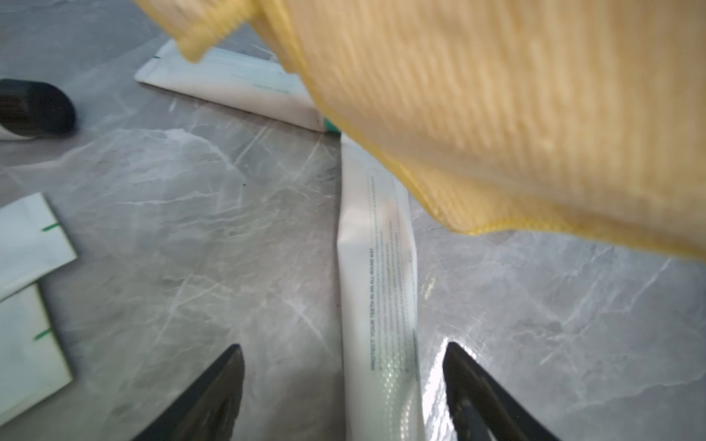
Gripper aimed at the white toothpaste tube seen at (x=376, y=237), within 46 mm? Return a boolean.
True
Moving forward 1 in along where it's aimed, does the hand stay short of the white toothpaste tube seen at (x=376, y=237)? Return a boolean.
True
